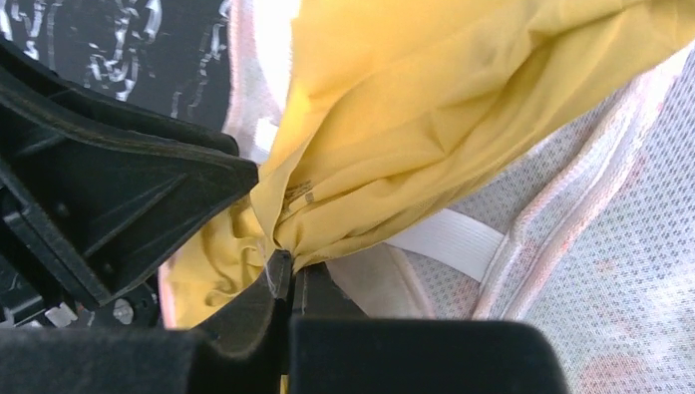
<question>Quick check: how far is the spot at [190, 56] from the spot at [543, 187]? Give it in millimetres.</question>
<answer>Around 202 mm.</answer>
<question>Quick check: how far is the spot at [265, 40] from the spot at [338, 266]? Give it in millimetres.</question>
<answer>Around 115 mm.</answer>
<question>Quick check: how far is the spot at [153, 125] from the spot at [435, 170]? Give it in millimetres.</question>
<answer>Around 116 mm.</answer>
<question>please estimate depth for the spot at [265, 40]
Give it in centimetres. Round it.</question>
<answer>Around 21 cm.</answer>
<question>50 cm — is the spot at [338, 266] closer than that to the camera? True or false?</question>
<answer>True.</answer>
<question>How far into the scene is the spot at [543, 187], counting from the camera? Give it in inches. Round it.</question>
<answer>Around 7 in.</answer>
